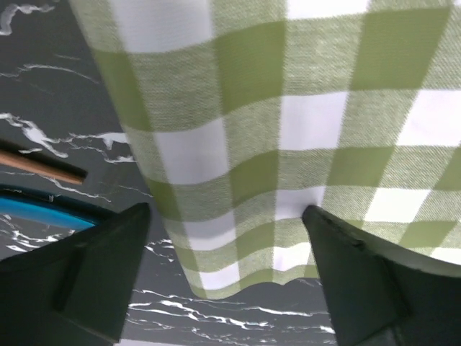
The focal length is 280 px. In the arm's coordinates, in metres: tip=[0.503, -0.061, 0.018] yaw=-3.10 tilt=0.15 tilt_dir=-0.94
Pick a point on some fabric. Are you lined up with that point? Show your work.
Fabric: pixel (263, 109)
Going straight down, the gripper lands at: (227, 212)
Error right in the picture ≈ 0.014 m
Error up in the picture ≈ 0.063 m
Picture right, in the arm's axes = (cos(yaw), sin(yaw)) = (cos(-3.10), sin(-3.10)) = (-0.999, -0.042)
Picture up, in the arm's axes = (-sin(yaw), cos(yaw)) = (0.042, -0.999)
Move = error right * picture right + error up * picture up = 0.014 * (-0.999, -0.042) + 0.063 * (0.042, -0.999) = (-0.011, -0.064) m
Goal = tip + move = (0.503, -0.061) + (-0.011, -0.064) = (0.492, -0.125) m
Length of the move = sqrt((-0.011)^2 + (-0.064)^2) = 0.065 m
Lined up (within 0.02 m)? 0.065 >= 0.02, so no
